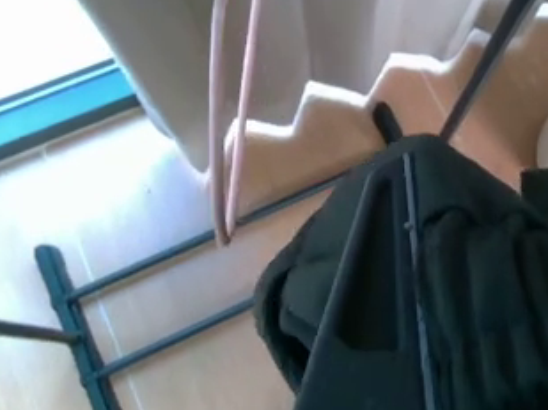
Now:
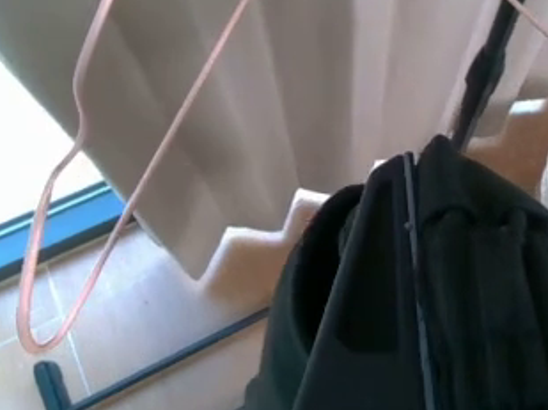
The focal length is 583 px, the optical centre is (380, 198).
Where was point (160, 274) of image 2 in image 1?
[164, 163]
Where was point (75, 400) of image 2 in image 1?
[77, 285]
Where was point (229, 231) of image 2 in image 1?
[237, 124]
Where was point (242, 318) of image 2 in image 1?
[250, 211]
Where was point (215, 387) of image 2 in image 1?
[220, 280]
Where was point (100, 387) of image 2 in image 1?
[102, 274]
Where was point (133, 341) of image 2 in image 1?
[136, 230]
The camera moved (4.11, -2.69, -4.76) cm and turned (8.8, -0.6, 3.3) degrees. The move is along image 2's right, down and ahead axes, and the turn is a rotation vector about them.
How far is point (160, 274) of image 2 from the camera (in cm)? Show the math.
Match in image 1: (164, 163)
Lens distortion: small
Without the rotation = (164, 163) rotated by (-8.8, 0.6, -3.3) degrees = (171, 265)
Shift in x = 171 - 160 = 11 px
Pixels from centre = 171 - 380 = -209 px
Depth = (focal length × move right - pixels from centre × move ahead) / shift = (583 × 4.11 - (-209) × (-4.76)) / 11 = (2396.13 - 994.84) / 11 = 1401.29 / 11 = 127.4 cm
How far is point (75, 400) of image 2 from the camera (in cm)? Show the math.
Match in image 1: (77, 285)
Lens distortion: small
Without the rotation = (77, 285) rotated by (-8.8, 0.6, -3.3) degrees = (82, 397)
Shift in x = 82 - 75 = 7 px, too small to triangulate
Estimated depth ≈ 115.2 cm
